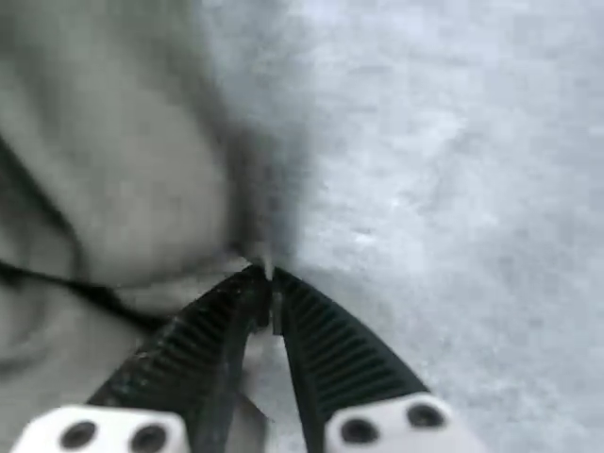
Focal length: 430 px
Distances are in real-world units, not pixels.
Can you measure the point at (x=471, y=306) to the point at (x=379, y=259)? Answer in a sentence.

Between the point at (x=471, y=306) and the point at (x=379, y=259), the distance is 3.2 centimeters.

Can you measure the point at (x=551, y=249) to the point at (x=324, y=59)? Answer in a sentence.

Between the point at (x=551, y=249) and the point at (x=324, y=59), the distance is 7.6 centimeters.

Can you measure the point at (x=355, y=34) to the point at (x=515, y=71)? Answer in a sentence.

Between the point at (x=355, y=34) and the point at (x=515, y=71), the distance is 3.4 centimeters.

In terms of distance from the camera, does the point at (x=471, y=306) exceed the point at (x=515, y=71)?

Yes

